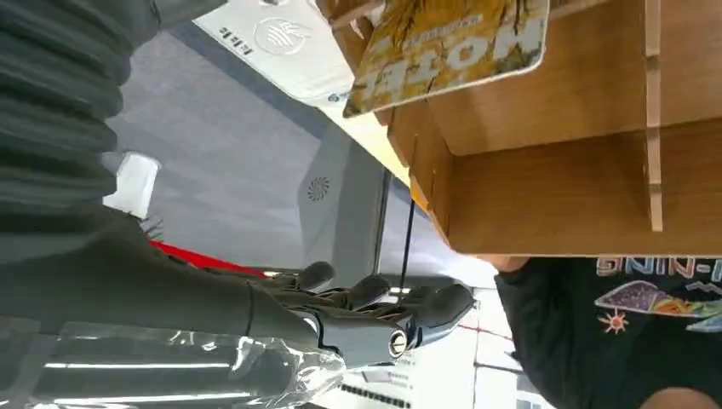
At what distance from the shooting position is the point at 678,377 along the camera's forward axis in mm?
587

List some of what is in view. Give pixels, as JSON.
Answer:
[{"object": "yellow card", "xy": [451, 47]}]
